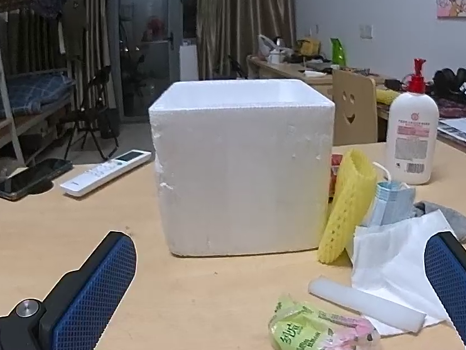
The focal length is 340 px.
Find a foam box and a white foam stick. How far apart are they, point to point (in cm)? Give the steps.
Foam box: pixel (241, 164), depth ≈ 31.5 cm
White foam stick: pixel (349, 297), depth ≈ 26.9 cm
Offset in the image plane ≈ 14.9 cm
Depth offset = 31.5 - 26.9 = 4.6 cm
Straight-line distance = sqrt(offset in the image plane^2 + depth offset^2) = sqrt(14.9^2 + 4.6^2) = 15.6 cm
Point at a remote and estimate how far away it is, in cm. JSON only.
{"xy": [105, 172], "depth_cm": 50.1}
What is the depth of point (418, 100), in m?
0.482
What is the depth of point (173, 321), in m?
0.248
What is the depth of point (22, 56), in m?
2.992
